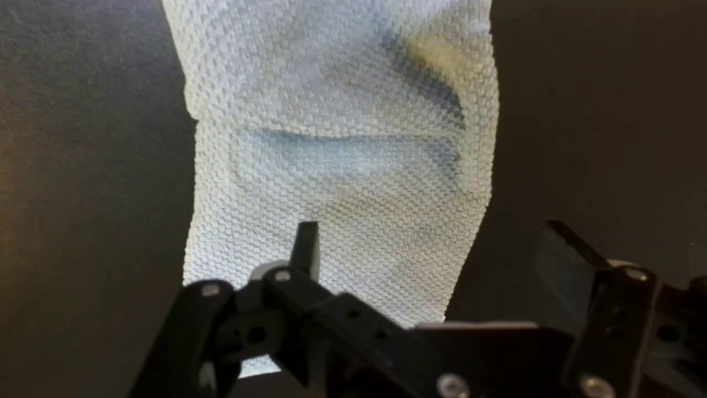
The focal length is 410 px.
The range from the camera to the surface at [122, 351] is 0.294 m.
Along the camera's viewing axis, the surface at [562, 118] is 0.255 m out.
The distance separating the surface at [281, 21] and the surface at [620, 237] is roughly 0.287 m.
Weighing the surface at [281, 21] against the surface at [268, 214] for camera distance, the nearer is the surface at [281, 21].
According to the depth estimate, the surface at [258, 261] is 0.244 m from the camera.
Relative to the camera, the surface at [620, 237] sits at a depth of 0.307 m.
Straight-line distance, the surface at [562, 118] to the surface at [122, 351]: 0.342 m.
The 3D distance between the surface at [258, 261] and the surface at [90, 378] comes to 0.178 m.
